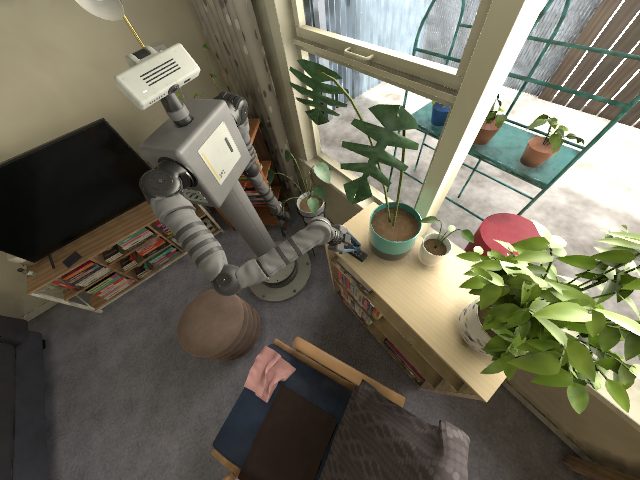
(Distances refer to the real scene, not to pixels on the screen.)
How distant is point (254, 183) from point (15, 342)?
2.023 metres

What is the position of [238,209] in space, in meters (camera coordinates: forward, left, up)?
(1.107, 0.401, 0.150)

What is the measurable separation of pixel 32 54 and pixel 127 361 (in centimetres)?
191.0

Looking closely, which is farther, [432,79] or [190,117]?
[190,117]

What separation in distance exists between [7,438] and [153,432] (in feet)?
2.284

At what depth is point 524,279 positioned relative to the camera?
460 mm

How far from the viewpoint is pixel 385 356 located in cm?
147.4

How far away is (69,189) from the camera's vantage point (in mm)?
1394

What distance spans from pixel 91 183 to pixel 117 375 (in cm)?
134.6

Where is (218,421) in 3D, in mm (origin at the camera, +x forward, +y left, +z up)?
(1399, 632, -1129)

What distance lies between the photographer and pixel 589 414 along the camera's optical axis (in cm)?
93.2

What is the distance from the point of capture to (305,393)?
44.62 inches

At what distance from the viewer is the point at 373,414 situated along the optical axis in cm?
85.8

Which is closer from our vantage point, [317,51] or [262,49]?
[317,51]

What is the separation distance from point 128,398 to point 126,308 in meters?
0.694

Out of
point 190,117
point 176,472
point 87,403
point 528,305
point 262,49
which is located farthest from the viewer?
point 87,403

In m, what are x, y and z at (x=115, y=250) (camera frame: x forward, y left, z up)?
(1.687, 1.534, -0.079)

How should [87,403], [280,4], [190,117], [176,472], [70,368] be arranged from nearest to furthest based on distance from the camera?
1. [190,117]
2. [280,4]
3. [176,472]
4. [87,403]
5. [70,368]

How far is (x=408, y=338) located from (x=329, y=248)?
53.8 cm

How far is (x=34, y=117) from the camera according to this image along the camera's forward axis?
127.5 cm

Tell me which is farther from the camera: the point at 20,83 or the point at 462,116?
the point at 20,83

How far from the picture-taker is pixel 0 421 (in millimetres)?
1242

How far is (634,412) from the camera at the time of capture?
750 mm
